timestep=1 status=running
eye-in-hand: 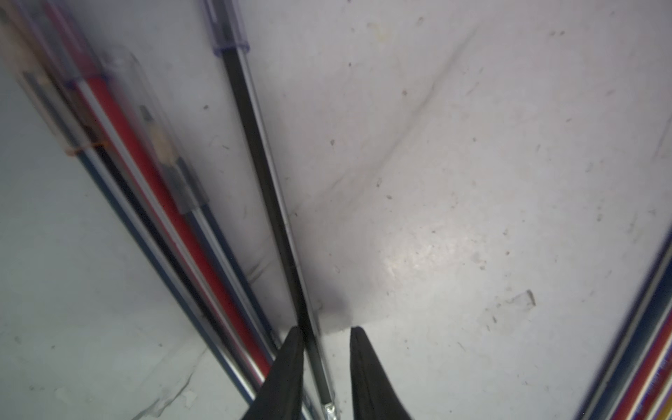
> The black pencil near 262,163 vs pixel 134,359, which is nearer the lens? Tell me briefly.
the black pencil near 262,163
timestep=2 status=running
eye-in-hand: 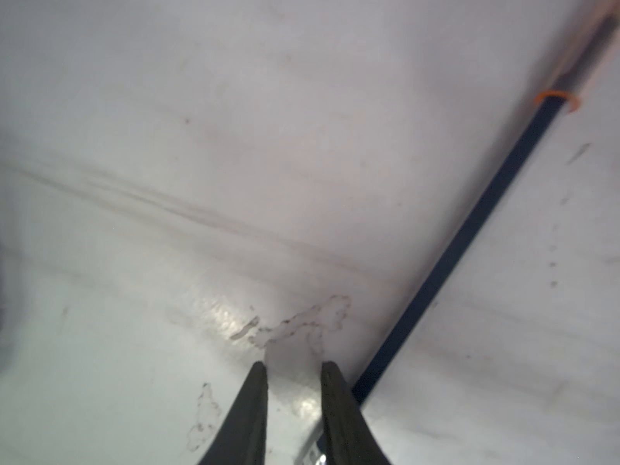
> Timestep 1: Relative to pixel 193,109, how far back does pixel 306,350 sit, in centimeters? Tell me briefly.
Roughly 2.5 centimeters.
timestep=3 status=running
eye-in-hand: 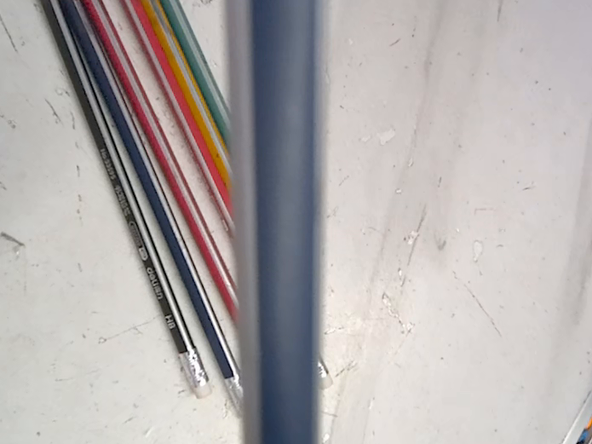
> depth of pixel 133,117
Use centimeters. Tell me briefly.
23.3 centimeters.
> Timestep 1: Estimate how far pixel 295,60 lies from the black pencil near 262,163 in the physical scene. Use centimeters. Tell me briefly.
Somewhere around 3.2 centimeters.
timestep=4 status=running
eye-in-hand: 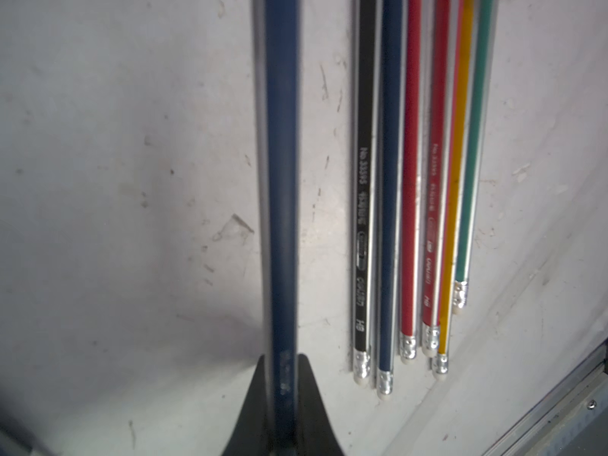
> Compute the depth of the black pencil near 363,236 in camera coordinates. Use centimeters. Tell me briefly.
Looks like 9.8 centimeters.
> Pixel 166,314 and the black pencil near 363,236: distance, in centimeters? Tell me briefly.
Close to 7.3 centimeters.
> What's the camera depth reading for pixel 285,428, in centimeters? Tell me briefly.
Looks like 6.5 centimeters.
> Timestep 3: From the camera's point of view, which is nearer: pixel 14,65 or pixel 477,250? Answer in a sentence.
Pixel 14,65 is nearer.
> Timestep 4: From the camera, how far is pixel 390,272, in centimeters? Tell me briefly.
Roughly 10.8 centimeters from the viewpoint.
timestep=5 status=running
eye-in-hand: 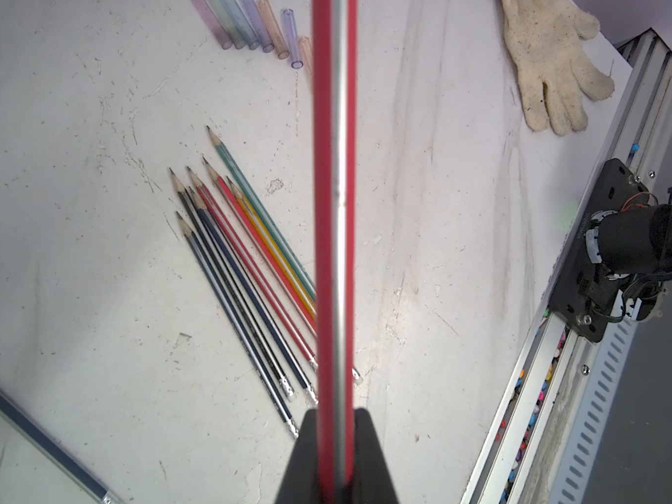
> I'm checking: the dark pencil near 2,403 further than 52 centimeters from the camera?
No.
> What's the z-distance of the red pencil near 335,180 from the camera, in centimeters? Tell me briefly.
Roughly 4.9 centimeters.
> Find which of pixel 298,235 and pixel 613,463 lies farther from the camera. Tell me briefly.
Farther: pixel 613,463
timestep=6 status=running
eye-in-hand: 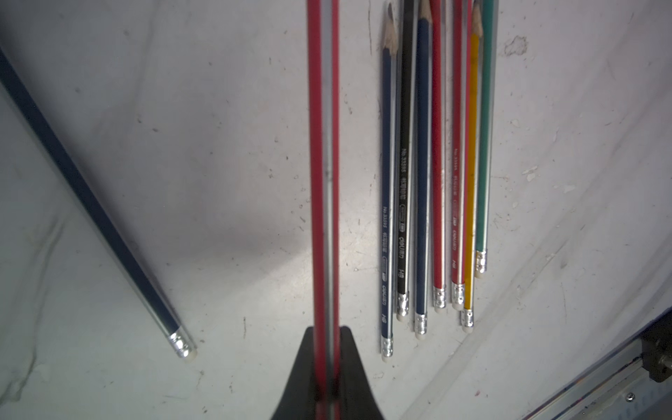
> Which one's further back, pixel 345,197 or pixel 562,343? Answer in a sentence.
Pixel 562,343 is the farther one.
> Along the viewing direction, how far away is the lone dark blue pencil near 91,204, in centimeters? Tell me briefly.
Around 10.0 centimeters.
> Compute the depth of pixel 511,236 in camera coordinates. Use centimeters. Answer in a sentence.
Pixel 511,236 sits about 15.9 centimeters away.
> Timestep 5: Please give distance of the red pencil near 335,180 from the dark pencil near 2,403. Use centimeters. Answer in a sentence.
They're about 28.0 centimeters apart.
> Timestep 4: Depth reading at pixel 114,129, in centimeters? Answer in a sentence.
That's 6.2 centimeters.
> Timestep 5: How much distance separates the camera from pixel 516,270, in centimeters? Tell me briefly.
Close to 34.0 centimeters.
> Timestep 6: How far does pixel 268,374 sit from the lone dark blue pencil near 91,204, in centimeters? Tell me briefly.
Best guess: 12.4 centimeters.
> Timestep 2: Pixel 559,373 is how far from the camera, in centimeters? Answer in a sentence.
That's 9.1 centimeters.
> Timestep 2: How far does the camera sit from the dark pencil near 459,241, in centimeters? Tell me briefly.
8.8 centimeters from the camera.
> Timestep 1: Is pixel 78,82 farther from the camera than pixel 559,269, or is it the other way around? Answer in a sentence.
Pixel 559,269 is further.
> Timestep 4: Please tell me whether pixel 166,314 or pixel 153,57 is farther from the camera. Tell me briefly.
Pixel 166,314, I'd say.
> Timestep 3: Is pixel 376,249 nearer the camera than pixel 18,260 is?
No.
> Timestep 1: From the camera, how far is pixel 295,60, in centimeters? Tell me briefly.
Roughly 7.4 centimeters from the viewpoint.
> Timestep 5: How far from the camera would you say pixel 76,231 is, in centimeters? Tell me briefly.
Close to 23.1 centimeters.
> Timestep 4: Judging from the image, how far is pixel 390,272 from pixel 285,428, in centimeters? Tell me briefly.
Somewhere around 6.6 centimeters.
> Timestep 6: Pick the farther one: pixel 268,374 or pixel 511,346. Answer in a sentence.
The more distant is pixel 511,346.
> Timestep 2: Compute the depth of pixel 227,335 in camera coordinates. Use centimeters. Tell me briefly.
9.7 centimeters.
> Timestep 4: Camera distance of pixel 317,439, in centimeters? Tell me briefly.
About 6.2 centimeters from the camera.
